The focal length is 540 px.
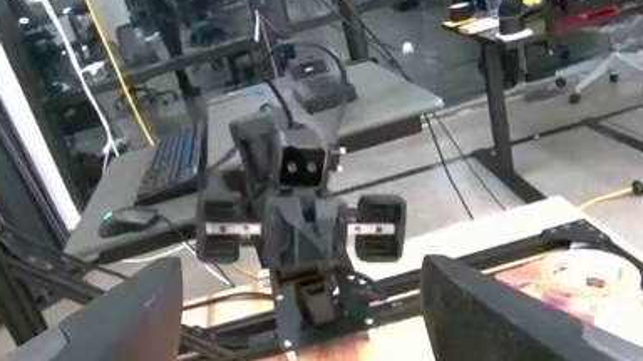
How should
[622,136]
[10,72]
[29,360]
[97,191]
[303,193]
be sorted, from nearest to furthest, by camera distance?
[29,360] < [303,193] < [97,191] < [622,136] < [10,72]

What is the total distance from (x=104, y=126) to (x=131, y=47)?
1.832ft

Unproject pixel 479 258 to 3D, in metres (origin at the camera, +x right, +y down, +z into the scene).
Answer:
(0.212, 0.106, 0.767)

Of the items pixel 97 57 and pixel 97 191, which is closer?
pixel 97 191

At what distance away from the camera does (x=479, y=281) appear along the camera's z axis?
94mm

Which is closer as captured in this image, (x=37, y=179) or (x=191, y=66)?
(x=37, y=179)

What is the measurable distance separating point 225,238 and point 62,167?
3.38 m

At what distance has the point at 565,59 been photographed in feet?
12.15

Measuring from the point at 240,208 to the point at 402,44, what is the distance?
10.990ft

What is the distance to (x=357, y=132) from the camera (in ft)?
3.35

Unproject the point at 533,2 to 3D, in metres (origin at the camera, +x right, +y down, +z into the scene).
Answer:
(0.925, -0.789, 2.521)

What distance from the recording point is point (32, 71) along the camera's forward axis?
3.39m

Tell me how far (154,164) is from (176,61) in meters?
2.45

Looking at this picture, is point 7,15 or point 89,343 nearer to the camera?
point 89,343

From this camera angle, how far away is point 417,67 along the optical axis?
369.2 centimetres

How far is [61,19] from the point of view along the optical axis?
11.074ft

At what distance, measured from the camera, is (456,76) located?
3730 mm

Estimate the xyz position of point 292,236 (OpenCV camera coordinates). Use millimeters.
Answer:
(-27, 48, 467)

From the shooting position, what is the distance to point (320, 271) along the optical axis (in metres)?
0.68

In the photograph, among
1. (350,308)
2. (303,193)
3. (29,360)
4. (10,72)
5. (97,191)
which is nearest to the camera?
(29,360)

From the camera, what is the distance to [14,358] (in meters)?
0.06

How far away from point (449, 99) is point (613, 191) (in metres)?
1.50

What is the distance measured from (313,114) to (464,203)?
1.64 m
